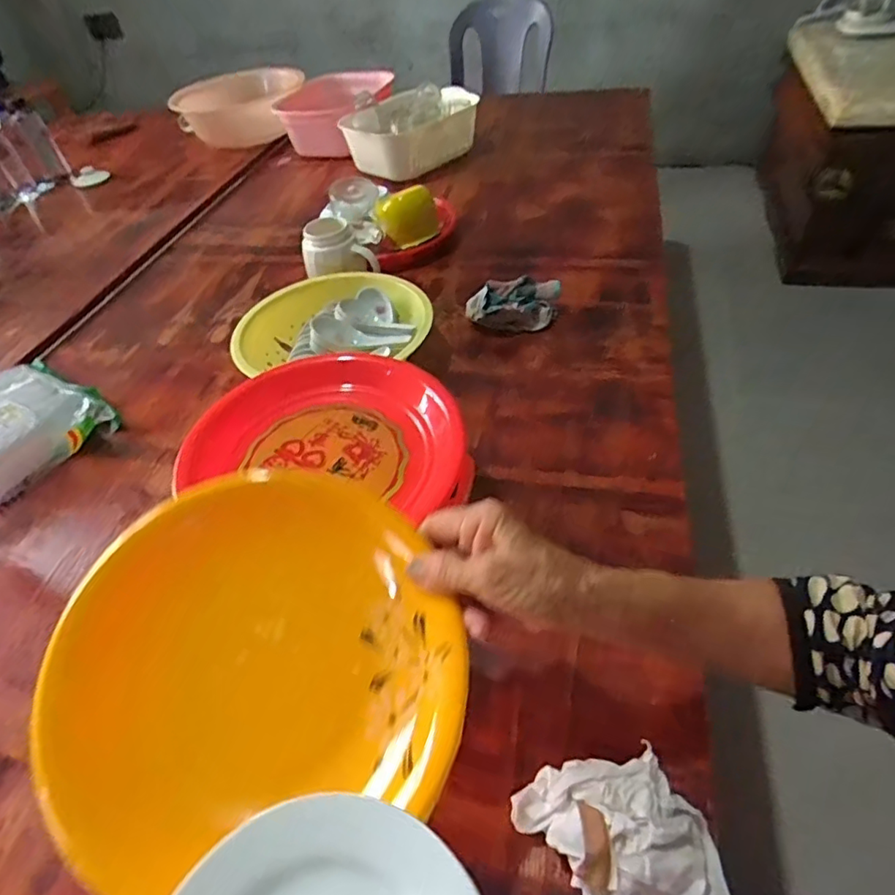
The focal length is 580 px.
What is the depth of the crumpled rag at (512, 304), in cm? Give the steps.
Edge pixels: (465, 304), (555, 304)
Physical size ≈ 12.4 cm
Apparent size = 555 - 465 = 90 px
Distance from the camera = focal length · physical size / apparent size = 580 · 12.4 / 90 = 79.9 cm
